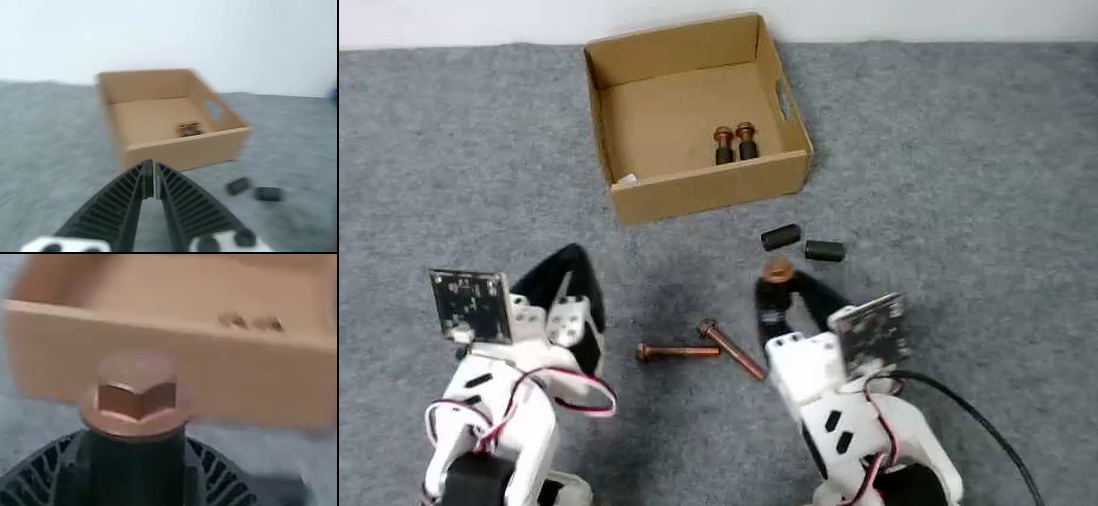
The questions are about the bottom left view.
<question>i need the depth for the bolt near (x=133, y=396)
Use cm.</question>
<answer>approx. 10.9 centimeters</answer>
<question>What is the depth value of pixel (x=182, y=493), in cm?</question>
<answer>approx. 12.4 centimeters</answer>
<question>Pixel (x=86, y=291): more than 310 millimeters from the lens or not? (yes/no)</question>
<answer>yes</answer>
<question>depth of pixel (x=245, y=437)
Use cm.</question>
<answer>approx. 33.1 centimeters</answer>
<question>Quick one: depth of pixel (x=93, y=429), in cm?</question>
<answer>approx. 11.3 centimeters</answer>
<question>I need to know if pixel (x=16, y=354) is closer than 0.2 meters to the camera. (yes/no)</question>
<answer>no</answer>
